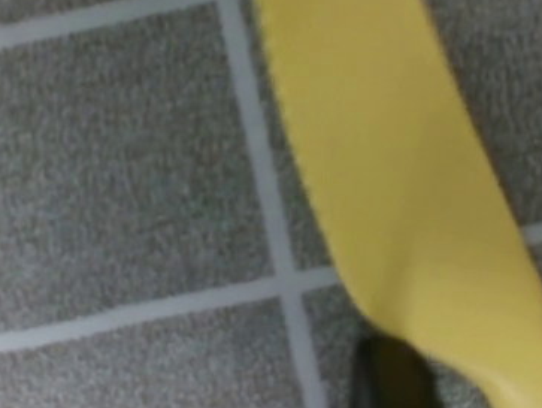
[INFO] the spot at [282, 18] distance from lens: 10.7 centimetres.
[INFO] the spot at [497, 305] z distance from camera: 11.5 centimetres.
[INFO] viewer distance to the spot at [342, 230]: 11.3 centimetres.
